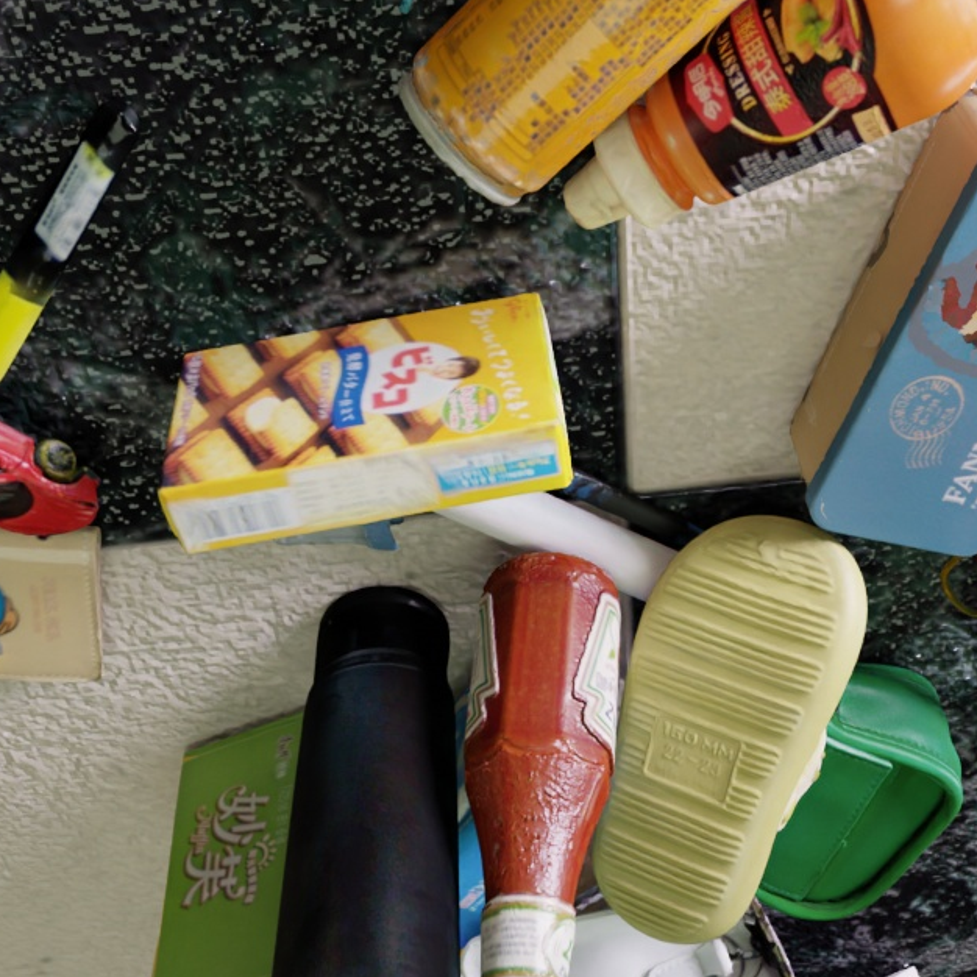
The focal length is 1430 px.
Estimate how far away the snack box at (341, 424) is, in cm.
52.0
